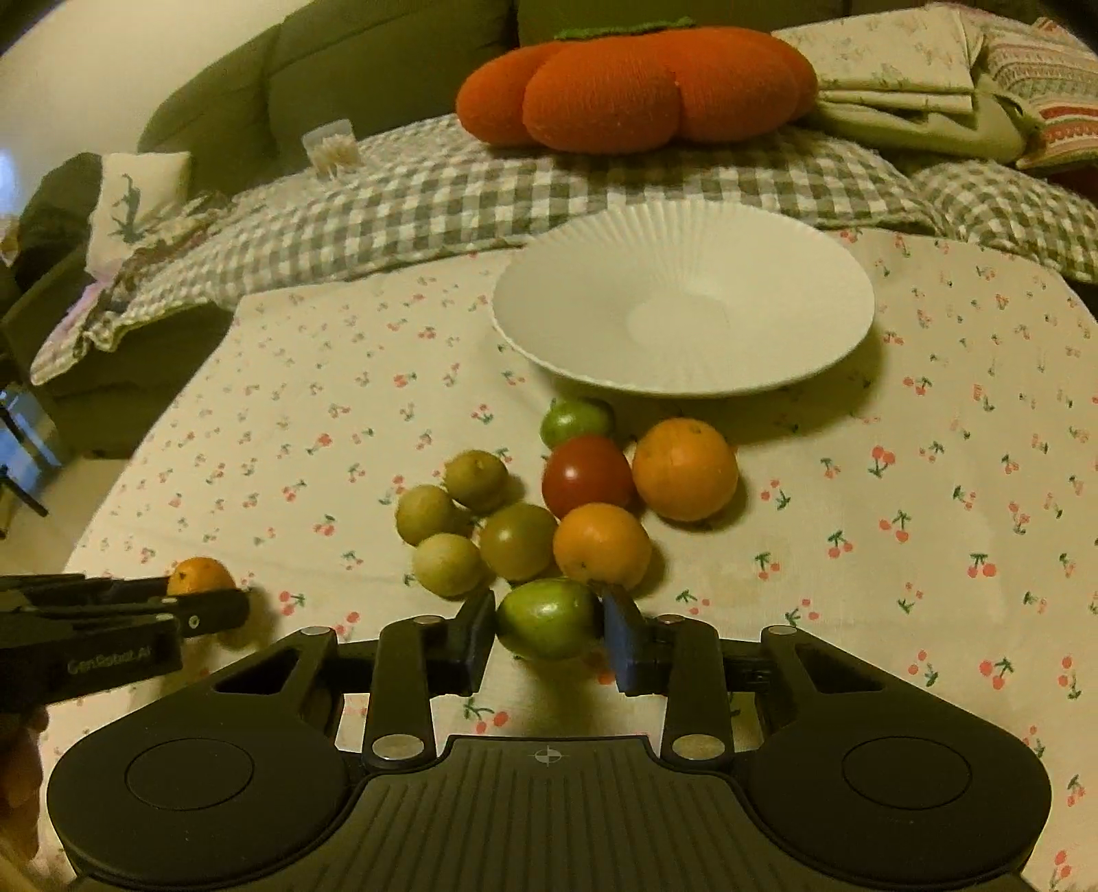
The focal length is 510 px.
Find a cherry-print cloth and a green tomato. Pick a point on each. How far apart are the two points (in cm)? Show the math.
Cherry-print cloth: at (927, 481), depth ≈ 18.2 cm
Green tomato: at (547, 618), depth ≈ 12.7 cm
Gap in the image plane ≈ 17.1 cm
Depth gap = 18.2 - 12.7 = 5.5 cm
Distance = √(gap in the image plane² + depth gap²) = √(17.1² + 5.5²) = 18.0 cm
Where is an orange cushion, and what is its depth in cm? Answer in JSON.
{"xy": [639, 86], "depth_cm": 30.0}
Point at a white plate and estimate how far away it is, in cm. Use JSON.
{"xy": [790, 289], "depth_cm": 26.2}
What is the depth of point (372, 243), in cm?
41.5
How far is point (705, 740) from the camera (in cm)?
5.9
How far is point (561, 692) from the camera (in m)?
0.17
